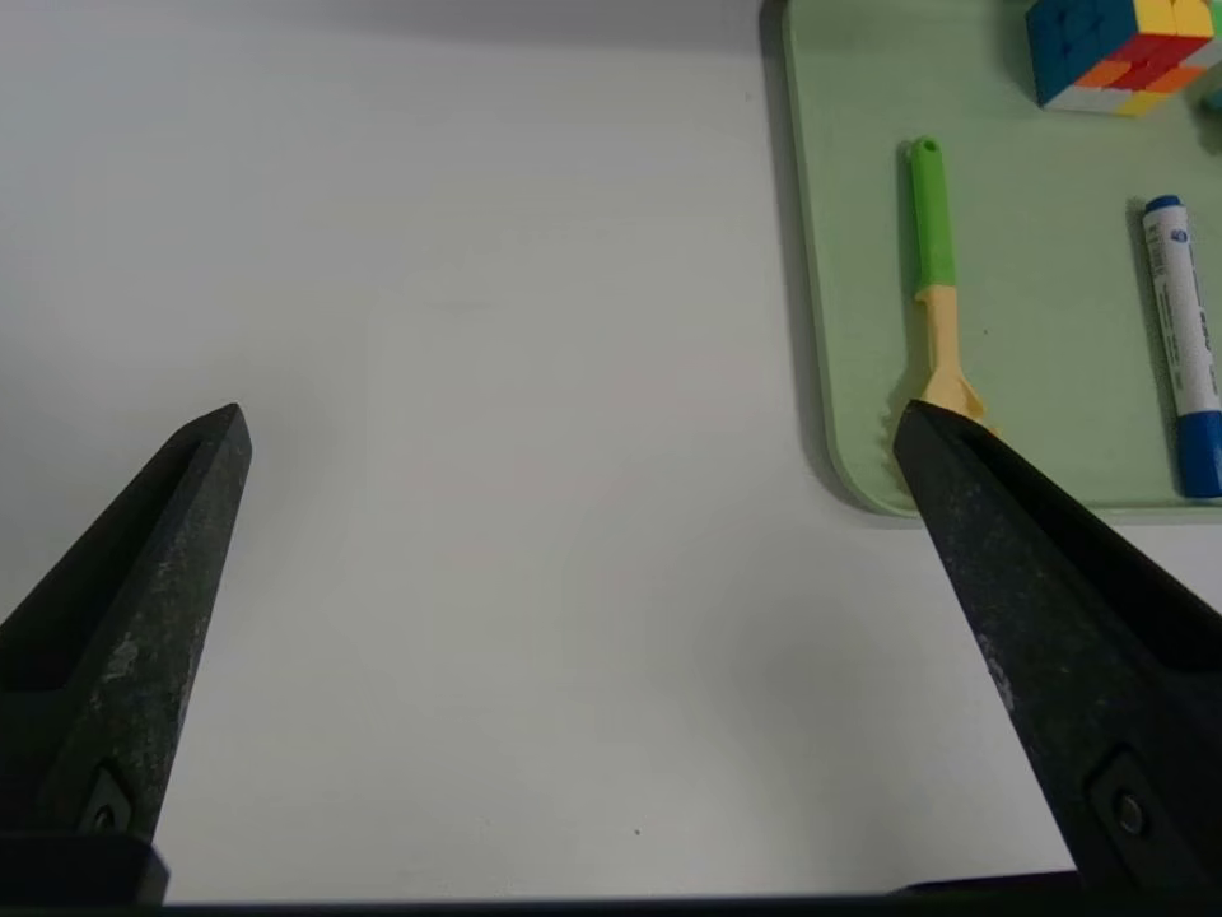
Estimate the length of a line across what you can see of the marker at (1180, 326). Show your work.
Real size ≈ 14.3 cm
Edge pixels: (1156, 197), (1212, 497)
Size in the image = sqrt((1212 - 1156)^2 + (497 - 197)^2) = 305 px
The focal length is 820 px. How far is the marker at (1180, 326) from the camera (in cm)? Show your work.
Distance = focal length * real size / size in the image = 820 * 14.3 / 305 = 38.4 cm
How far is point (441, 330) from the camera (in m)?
0.34
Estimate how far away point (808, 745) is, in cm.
32.6
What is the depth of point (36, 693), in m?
0.07
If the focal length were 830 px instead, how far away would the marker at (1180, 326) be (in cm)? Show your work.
Distance = focal length * real size / size in the image = 830 * 14.3 / 305 = 38.9 cm
